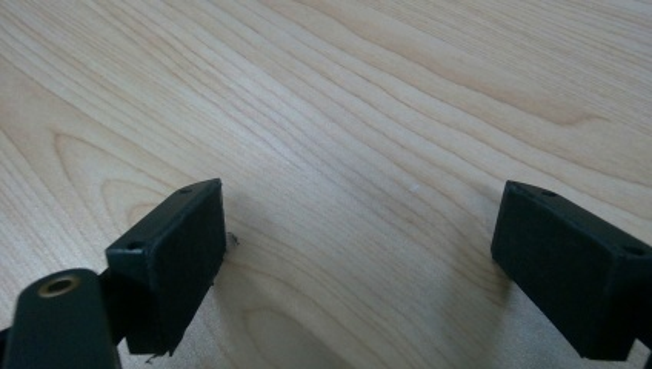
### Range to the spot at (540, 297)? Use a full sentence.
The camera depth at the spot at (540, 297) is 74mm.

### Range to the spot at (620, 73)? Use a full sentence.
The camera depth at the spot at (620, 73) is 135mm.

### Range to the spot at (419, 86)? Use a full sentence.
The camera depth at the spot at (419, 86) is 133mm.

